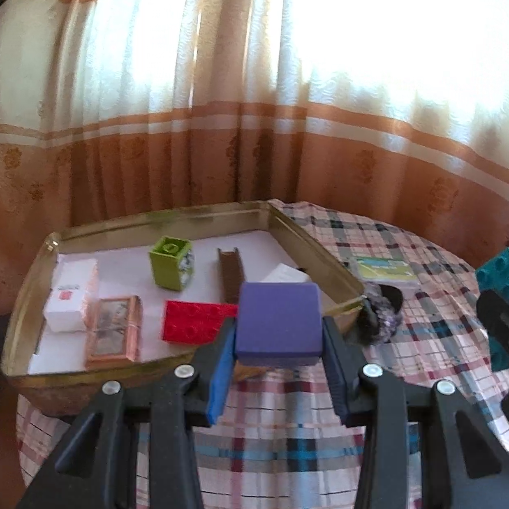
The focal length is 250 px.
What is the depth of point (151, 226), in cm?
26.7
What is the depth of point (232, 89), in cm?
45.8
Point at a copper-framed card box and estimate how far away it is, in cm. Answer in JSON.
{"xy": [113, 328], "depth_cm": 15.6}
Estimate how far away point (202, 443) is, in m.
0.12
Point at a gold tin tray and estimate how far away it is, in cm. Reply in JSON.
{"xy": [318, 246], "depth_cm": 24.8}
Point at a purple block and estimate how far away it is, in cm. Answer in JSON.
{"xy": [278, 324], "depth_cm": 10.8}
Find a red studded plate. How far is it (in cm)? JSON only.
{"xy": [195, 318], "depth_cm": 16.9}
